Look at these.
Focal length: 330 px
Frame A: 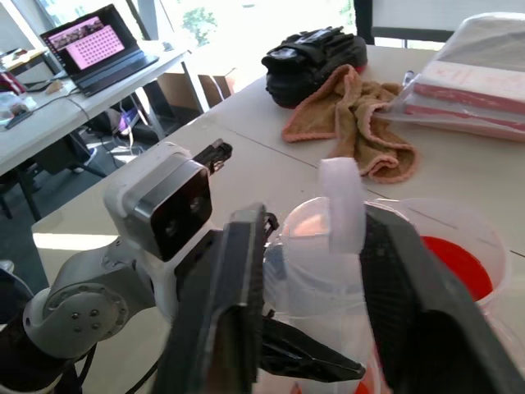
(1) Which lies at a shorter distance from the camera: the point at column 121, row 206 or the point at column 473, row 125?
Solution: The point at column 121, row 206
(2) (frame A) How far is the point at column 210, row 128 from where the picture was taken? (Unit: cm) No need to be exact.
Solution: 69 cm
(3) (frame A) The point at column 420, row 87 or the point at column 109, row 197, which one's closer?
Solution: The point at column 109, row 197
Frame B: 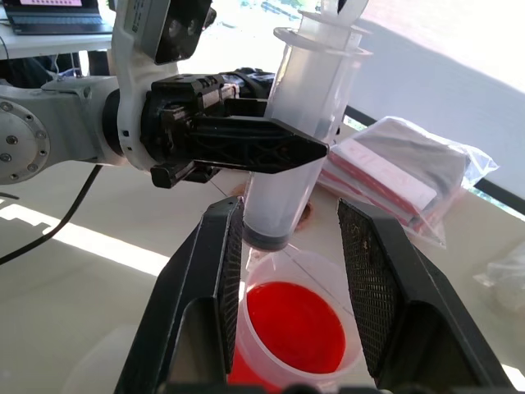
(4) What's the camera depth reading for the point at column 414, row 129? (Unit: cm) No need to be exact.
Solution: 63 cm
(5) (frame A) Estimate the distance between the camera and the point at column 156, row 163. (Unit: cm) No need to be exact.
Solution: 16 cm
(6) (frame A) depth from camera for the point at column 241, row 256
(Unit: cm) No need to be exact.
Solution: 7 cm
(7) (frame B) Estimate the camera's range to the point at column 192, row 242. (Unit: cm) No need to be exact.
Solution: 7 cm
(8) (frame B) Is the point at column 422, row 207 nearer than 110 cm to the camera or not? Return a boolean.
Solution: True
